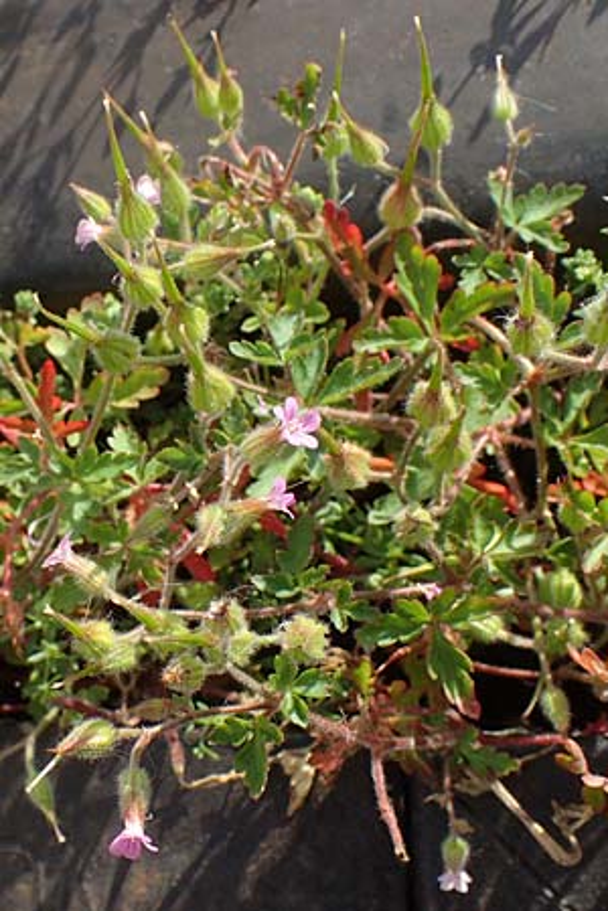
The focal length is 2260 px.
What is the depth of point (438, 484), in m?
0.430
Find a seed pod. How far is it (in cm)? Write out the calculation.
Pixel: (199, 79)
Opposite edges: (173, 19), (215, 120)
Apparent size = √((215 - 173)² + (120 - 19)²) = 109 px
True size ≈ 2.2 cm
Depth = focal length × true size / apparent size = 2260 × 2.2 / 109 = 45.6 cm
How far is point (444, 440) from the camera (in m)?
0.411
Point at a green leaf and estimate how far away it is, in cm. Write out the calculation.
Pixel: (355, 379)
Opposite edges: (319, 393), (400, 361)
Apparent size = √((400 - 319)² + (393 - 361)²) = 87 px
True size ≈ 1.6 cm
Depth = focal length × true size / apparent size = 2260 × 1.6 / 87 = 41.6 cm
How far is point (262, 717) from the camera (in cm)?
40.9
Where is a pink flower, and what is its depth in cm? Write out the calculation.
Pixel: (454, 865)
Opposite edges: (454, 833), (454, 891)
Apparent size = 891 - 833 = 58 px
True size ≈ 1.1 cm
Depth = focal length × true size / apparent size = 2260 × 1.1 / 58 = 42.9 cm
